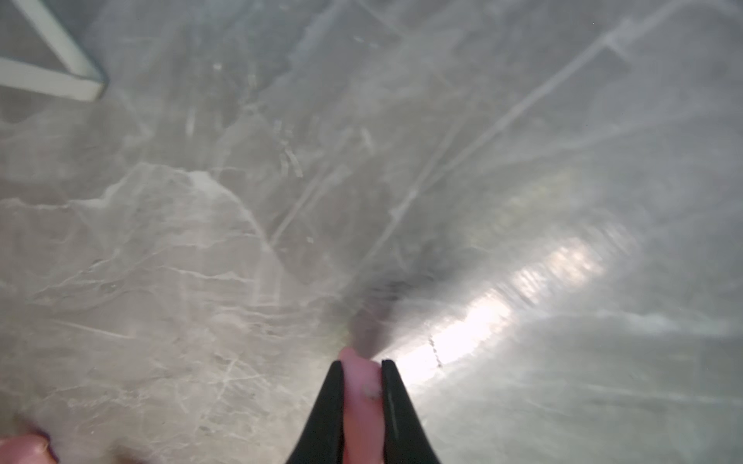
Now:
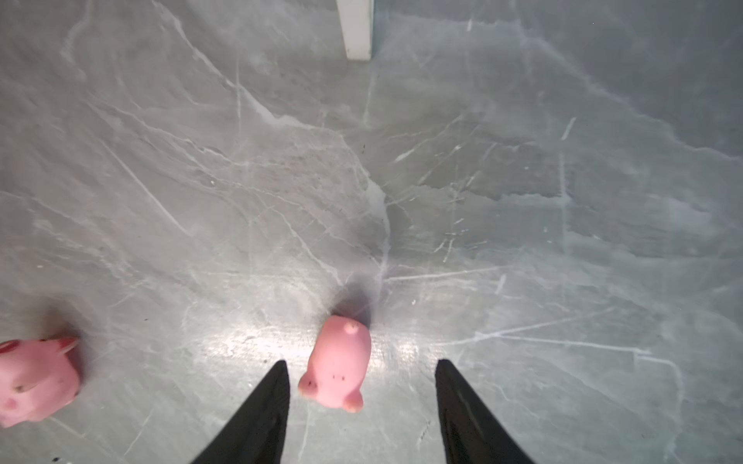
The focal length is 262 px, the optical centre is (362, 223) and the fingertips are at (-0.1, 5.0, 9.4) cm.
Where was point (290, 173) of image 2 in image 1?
[142, 229]
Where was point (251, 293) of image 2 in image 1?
[199, 346]
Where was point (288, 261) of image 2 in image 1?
[198, 297]
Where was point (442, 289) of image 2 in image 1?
[322, 203]
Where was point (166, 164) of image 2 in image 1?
[84, 300]
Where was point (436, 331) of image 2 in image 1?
[353, 248]
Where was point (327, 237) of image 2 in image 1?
[203, 251]
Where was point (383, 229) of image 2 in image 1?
[232, 201]
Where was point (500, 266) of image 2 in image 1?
[351, 123]
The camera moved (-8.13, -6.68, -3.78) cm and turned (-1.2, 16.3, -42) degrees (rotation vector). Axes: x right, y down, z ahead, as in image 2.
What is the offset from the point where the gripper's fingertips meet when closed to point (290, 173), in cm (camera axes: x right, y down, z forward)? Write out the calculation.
Same point in image 1: (142, 229)
Lens distortion: small
With the camera's turn undone = (142, 229) rotated by (1.2, -16.3, 42) degrees = (58, -8)
Disparity in x = 58 - 290 = -232 px
Pixels from centre = 58 - 362 = -304 px
Depth = (focal length * move right - pixels from centre * move ahead) / disparity = (262 * (-8.13) - (-304) * (-3.78)) / (-232) = (-2130.06 - 1149.12) / (-232) = -3279.18 / (-232) = 14.1 cm
Right of the camera ~ -3.9 cm
Down from the camera ~ -2.5 cm
From the fingertips = (right, down, depth) - fingertips = (-3.9, -2.5, 14.1) - (-0.1, 5.0, 9.4) = (-3.8, -7.5, 4.7) cm
Is that point where the fingertips would close? no
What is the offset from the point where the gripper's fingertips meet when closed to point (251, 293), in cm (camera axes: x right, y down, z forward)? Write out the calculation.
Same point in image 1: (199, 346)
Lens distortion: small
With the camera's turn undone = (199, 346) rotated by (1.2, -16.3, 42) degrees = (17, 162)
Disparity in x = 17 - 251 = -234 px
Pixels from centre = 17 - 362 = -345 px
Depth = (focal length * move right - pixels from centre * move ahead) / disparity = (262 * (-8.13) - (-345) * (-3.78)) / (-234) = (-2130.06 - 1304.1) / (-234) = -3434.16 / (-234) = 14.7 cm
Right of the camera ~ -6.2 cm
Down from the camera ~ 3.7 cm
From the fingertips = (right, down, depth) - fingertips = (-6.2, 3.7, 14.7) - (-0.1, 5.0, 9.4) = (-6.1, -1.3, 5.3) cm
Is that point where the fingertips would close? no
